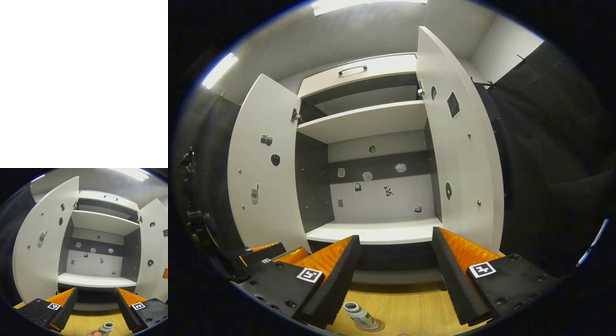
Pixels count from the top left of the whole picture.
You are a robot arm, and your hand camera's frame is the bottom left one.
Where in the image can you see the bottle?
(106, 328)

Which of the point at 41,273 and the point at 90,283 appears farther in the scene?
the point at 90,283

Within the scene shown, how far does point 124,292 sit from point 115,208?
64.0cm

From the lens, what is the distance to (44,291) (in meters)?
0.210

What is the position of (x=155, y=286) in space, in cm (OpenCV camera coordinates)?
(31.5, 18.3, 18.5)

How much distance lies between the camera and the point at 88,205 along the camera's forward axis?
1.645 feet

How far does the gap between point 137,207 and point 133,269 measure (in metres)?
0.594

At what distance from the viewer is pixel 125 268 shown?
538 millimetres

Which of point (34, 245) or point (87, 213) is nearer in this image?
point (34, 245)

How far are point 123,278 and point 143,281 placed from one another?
0.239 meters

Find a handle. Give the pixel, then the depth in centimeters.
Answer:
(111, 197), 42.2 centimeters

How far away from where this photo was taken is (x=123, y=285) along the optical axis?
1.116 ft

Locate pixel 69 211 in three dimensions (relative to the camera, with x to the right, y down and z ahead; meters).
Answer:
(-0.093, -0.252, 0.357)

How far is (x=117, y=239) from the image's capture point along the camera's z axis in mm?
626

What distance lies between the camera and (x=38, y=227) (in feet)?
0.536

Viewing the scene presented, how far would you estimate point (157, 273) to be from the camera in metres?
0.196

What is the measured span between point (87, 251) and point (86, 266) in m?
0.145

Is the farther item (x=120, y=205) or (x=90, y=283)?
(x=120, y=205)

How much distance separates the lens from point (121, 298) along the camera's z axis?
0.084 metres
